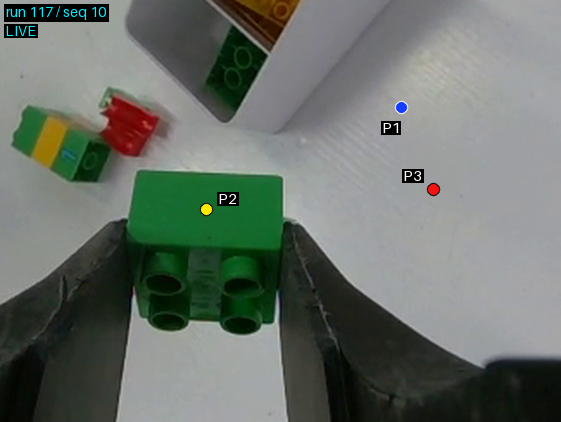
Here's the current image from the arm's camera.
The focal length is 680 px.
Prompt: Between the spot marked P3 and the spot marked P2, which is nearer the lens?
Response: spot marked P2

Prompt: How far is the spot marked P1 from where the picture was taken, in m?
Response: 0.400

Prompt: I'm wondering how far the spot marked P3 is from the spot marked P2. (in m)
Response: 0.275

